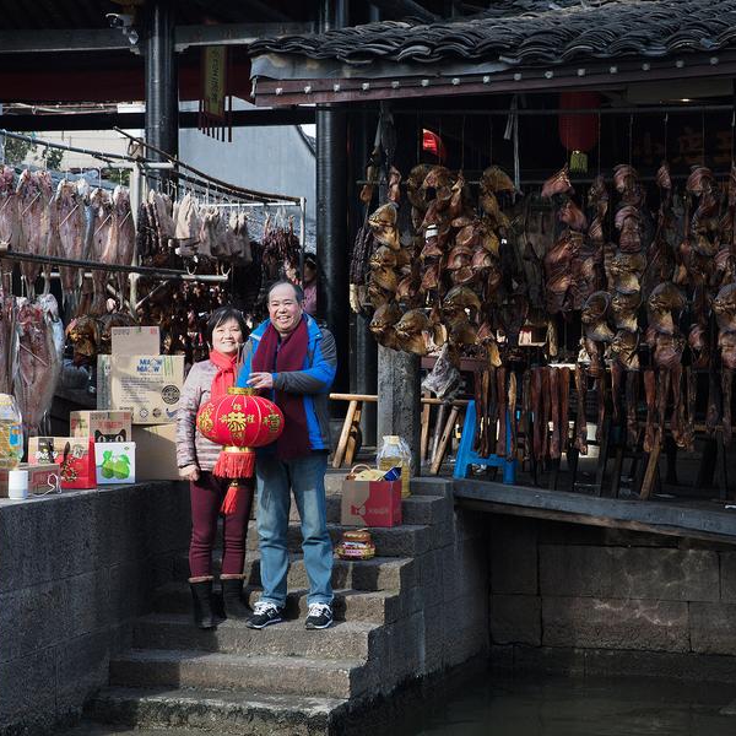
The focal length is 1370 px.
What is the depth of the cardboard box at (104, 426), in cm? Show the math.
Opposite edges: (69, 426), (131, 426)
Real span ≈ 38.9 cm
Span in pixels = 131 - 69 = 62 px
Distance from the camera = focal length * real span / span in pixels = 1370 * 38.9 / 62 = 859.6 cm
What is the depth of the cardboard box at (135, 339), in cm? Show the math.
Opposite edges: (110, 340), (160, 340)
Real span ≈ 33.2 cm
Span in pixels = 160 - 110 = 50 px
Distance from the camera = focal length * real span / span in pixels = 1370 * 33.2 / 50 = 909.7 cm
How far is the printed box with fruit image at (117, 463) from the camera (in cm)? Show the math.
Opposite edges: (115, 442), (115, 484)
Real span ≈ 26.6 cm
Span in pixels = 484 - 442 = 42 px
Distance from the camera = focal length * real span / span in pixels = 1370 * 26.6 / 42 = 867.7 cm
